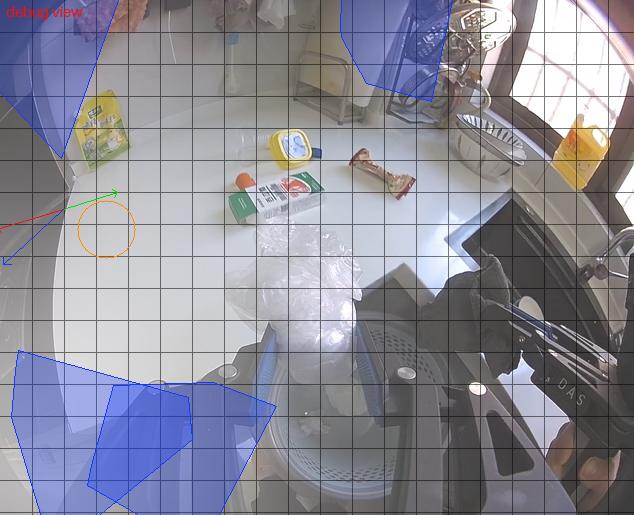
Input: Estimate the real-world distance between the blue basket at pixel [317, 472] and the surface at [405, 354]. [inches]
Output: Just about 9.0 in.
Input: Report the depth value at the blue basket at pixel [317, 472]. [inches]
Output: Looks like 9.4 in.
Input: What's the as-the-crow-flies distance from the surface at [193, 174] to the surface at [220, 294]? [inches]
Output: approx 9.5 in
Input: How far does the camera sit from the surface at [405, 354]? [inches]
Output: It's roughly 14.2 in from the lens.
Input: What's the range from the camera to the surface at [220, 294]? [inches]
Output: About 9.7 in from the camera.
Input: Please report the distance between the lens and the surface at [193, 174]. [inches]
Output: It's about 14.1 in away.
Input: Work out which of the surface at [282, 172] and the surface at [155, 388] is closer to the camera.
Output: Going with the surface at [155, 388].
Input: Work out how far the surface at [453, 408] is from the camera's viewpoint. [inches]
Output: Roughly 2.4 in from the viewpoint.
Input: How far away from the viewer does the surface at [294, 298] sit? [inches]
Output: The camera is 4.1 in from the surface at [294, 298].
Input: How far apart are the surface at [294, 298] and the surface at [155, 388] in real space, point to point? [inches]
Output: 2.7 in or so.
